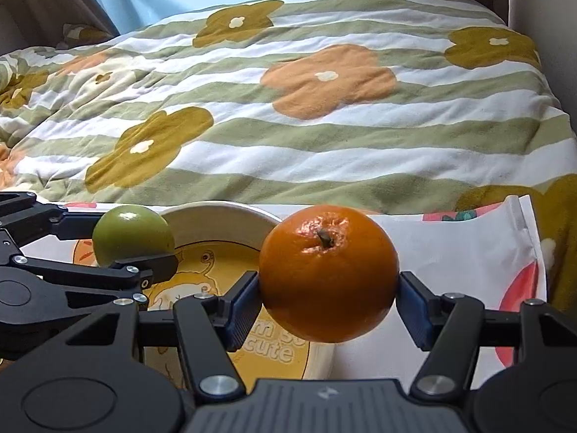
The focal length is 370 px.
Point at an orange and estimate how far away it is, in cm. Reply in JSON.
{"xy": [327, 274], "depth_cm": 11.9}
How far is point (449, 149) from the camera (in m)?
0.564
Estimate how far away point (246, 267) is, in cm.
26.2
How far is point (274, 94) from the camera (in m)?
0.737
